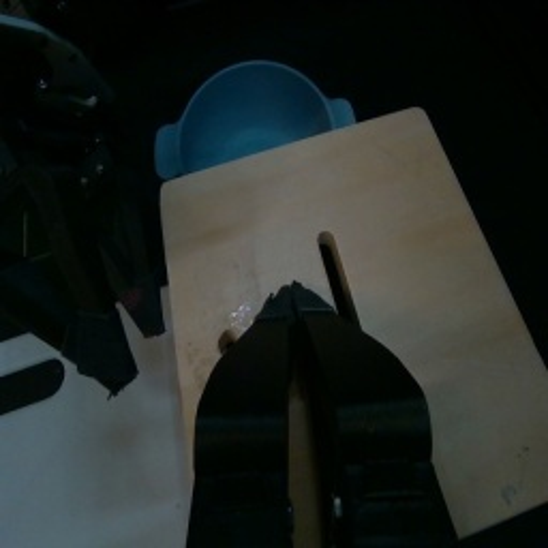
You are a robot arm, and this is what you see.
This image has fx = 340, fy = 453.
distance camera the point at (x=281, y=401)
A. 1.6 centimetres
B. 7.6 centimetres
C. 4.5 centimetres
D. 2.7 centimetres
B

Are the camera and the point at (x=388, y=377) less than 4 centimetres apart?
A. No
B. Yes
A

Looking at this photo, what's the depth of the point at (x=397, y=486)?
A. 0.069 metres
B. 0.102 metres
A

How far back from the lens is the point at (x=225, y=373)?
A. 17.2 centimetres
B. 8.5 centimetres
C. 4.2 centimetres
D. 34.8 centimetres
B

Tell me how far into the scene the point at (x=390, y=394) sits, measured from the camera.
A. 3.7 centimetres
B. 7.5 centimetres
B

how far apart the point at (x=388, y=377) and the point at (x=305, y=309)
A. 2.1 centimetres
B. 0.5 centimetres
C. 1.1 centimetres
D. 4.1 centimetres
D

